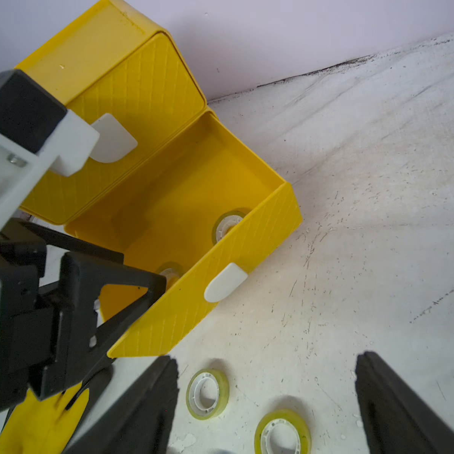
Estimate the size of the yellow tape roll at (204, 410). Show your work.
True size ≈ 4.7 cm
Edges: (186, 394), (229, 394)
Size in pixels = 229 - 186 = 43 px
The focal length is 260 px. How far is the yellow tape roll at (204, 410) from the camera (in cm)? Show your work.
Depth = focal length * true size / size in pixels = 260 * 4.7 / 43 = 28.4 cm
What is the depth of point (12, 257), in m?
0.135
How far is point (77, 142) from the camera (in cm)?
14.6
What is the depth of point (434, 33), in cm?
40.9
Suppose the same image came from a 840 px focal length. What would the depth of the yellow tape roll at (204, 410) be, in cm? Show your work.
Depth = focal length * true size / size in pixels = 840 * 4.7 / 43 = 91.8 cm
